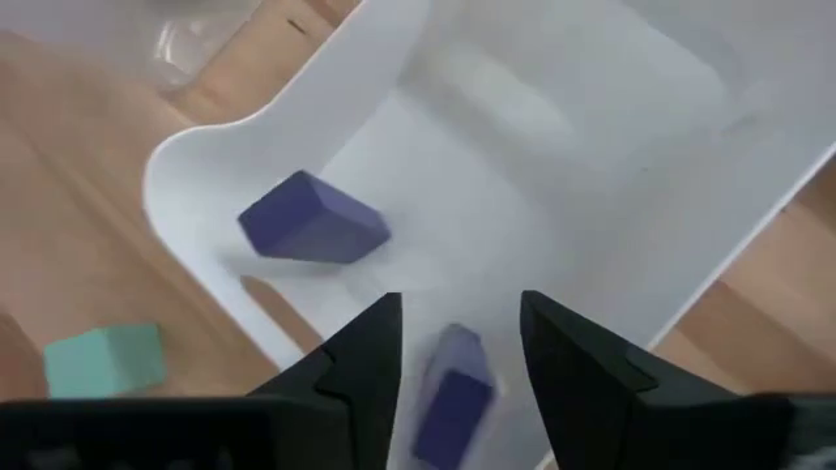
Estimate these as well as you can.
- If you cut the photo in half but wanted to keep the teal cube at column 106, row 363, which half would you throw away, left or right?
= right
- Were the wrist camera rolled upside down about its lens axis, would the teal cube at column 106, row 363 show up to the right or left of the purple block at column 308, row 223?
= right
